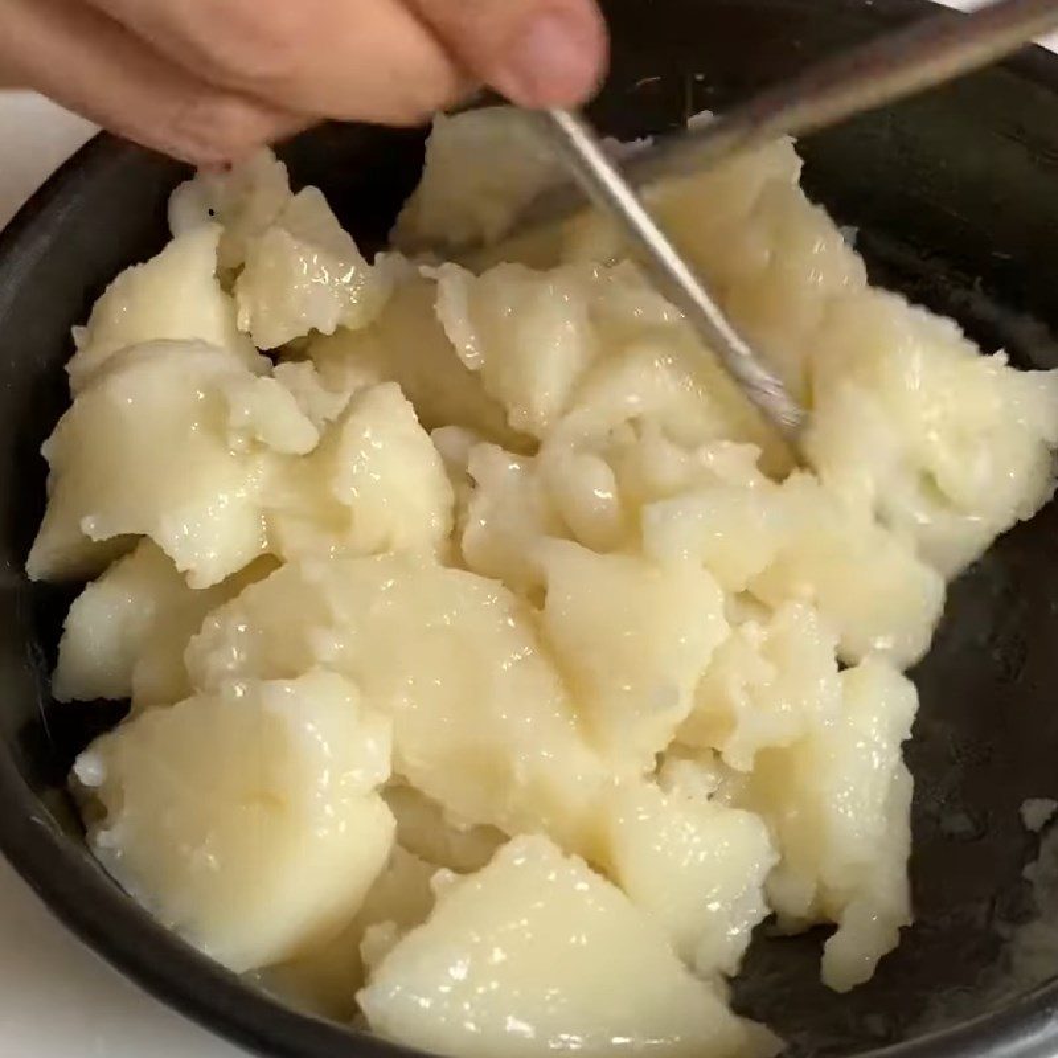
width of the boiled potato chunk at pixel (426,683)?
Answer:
About 3.1 cm
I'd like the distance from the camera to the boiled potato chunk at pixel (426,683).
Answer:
About 35.5 cm
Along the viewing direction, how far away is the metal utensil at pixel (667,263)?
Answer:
About 38.2 cm
